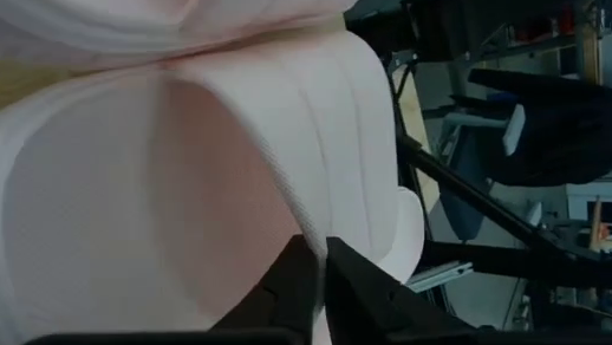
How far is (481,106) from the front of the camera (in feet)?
6.600

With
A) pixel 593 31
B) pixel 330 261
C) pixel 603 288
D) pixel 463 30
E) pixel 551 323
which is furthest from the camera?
pixel 551 323

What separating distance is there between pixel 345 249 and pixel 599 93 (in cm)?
213.9

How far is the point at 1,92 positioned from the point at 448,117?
207.9cm

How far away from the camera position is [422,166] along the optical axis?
57.0cm

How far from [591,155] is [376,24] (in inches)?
71.42

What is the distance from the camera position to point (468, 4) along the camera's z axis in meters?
0.443

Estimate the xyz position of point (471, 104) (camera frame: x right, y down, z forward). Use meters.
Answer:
(0.867, -0.354, 2.078)

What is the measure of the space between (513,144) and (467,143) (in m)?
0.291

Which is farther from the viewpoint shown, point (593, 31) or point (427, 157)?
point (593, 31)

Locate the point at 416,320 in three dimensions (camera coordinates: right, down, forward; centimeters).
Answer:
(1.8, 2.4, 6.1)

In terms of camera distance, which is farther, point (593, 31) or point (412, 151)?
point (593, 31)

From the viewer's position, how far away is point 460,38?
0.462 m

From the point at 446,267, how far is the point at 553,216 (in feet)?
17.051

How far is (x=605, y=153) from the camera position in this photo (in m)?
1.820

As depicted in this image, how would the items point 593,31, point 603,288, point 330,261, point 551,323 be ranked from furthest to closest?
point 551,323 → point 593,31 → point 603,288 → point 330,261

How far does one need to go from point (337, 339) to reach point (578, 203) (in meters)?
5.758

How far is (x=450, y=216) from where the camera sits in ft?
6.619

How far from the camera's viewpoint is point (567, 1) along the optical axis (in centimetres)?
42.8

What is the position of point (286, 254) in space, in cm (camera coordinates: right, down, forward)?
(-0.5, 2.0, 9.1)

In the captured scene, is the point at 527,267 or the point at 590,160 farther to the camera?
the point at 590,160

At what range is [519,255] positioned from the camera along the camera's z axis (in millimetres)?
559

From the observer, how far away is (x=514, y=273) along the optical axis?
56.9cm
